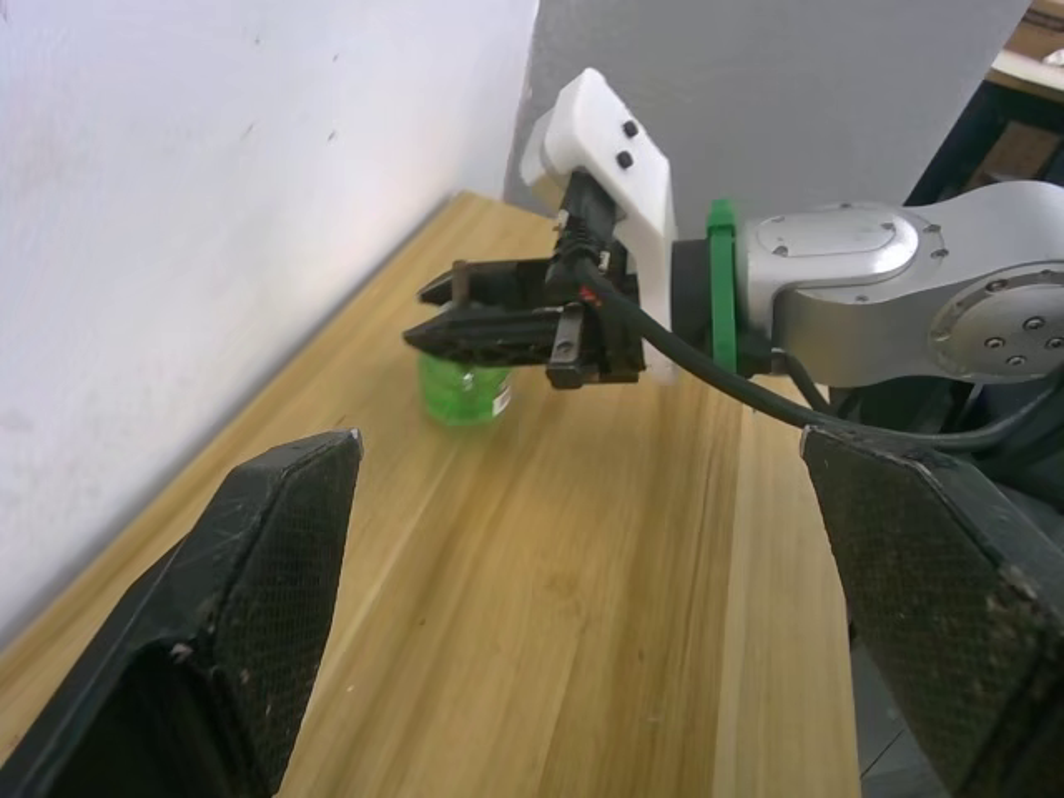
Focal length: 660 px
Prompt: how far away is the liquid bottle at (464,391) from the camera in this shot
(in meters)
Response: 0.313 m

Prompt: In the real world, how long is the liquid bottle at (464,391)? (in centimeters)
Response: 4.4 cm

